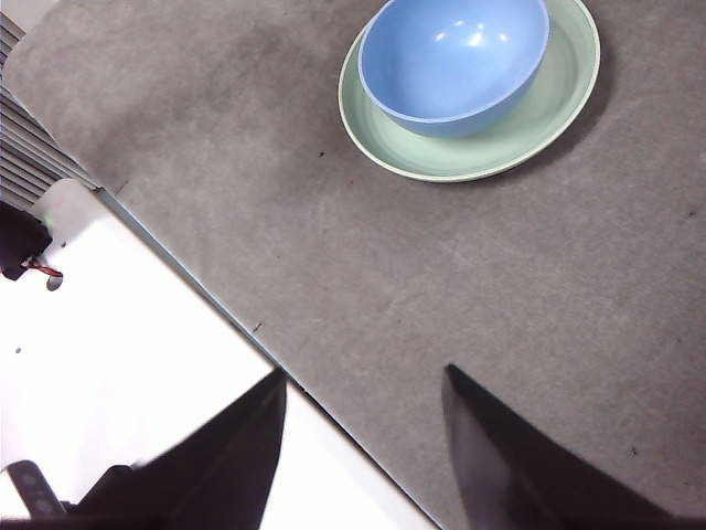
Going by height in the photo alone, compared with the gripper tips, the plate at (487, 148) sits higher.
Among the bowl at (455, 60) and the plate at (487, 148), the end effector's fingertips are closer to the plate.
